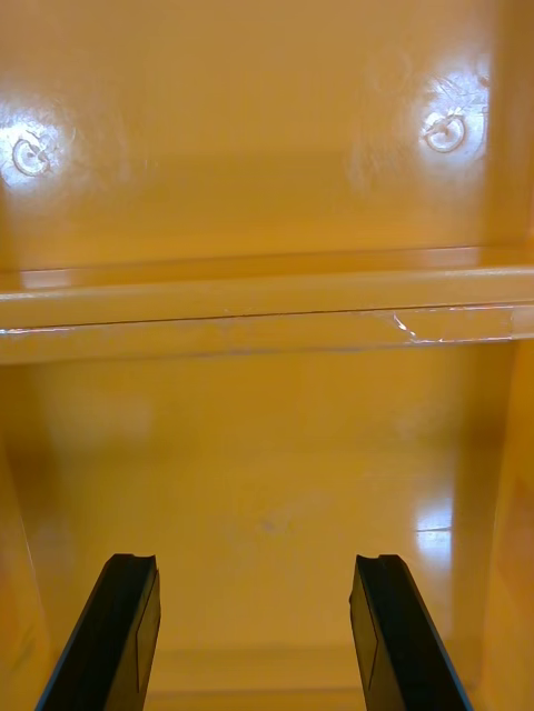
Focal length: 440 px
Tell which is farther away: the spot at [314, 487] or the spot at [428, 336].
The spot at [314, 487].
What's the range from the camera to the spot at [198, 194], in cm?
22.4 cm.
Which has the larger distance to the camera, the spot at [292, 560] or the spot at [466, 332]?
The spot at [292, 560].
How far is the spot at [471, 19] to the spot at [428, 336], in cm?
15.3 cm.
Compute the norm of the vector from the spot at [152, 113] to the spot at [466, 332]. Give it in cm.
17.9 cm.
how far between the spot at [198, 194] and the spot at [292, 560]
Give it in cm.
22.9 cm.
